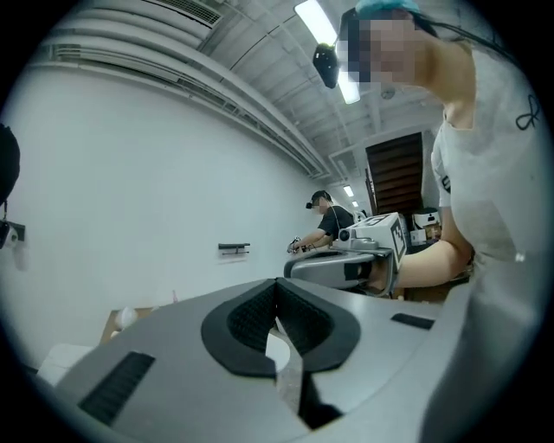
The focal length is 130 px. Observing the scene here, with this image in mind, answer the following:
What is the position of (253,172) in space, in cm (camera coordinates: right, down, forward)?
(-27.7, -53.1, 139.0)

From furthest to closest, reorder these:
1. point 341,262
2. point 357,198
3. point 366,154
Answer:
point 357,198, point 366,154, point 341,262

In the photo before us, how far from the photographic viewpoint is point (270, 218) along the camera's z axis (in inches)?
58.81

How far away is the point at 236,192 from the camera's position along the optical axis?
1.195 metres

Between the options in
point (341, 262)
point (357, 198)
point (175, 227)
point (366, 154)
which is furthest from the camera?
point (357, 198)

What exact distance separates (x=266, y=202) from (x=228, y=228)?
56.4 centimetres

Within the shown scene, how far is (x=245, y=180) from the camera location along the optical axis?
1.291m

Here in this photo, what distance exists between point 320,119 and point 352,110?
46.5 cm

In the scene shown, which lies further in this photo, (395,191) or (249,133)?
(395,191)

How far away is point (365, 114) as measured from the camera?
133.2cm

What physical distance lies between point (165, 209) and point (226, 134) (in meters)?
0.956

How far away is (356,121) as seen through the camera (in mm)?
1472

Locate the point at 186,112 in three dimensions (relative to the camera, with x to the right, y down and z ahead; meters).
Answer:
(-0.829, -0.983, 0.832)

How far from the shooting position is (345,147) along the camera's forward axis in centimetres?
189.5

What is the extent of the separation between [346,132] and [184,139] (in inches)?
77.73

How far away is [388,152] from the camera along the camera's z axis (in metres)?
1.801

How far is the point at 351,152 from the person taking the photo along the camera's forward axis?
6.621ft

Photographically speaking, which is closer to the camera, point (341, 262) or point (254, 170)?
point (341, 262)

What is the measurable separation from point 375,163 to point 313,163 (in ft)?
4.169

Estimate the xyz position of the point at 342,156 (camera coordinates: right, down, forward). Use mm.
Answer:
(1171, -1174, 2107)

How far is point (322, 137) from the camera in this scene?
6.029 ft

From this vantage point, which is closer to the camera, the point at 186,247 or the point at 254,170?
the point at 186,247

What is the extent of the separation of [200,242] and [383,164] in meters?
3.111
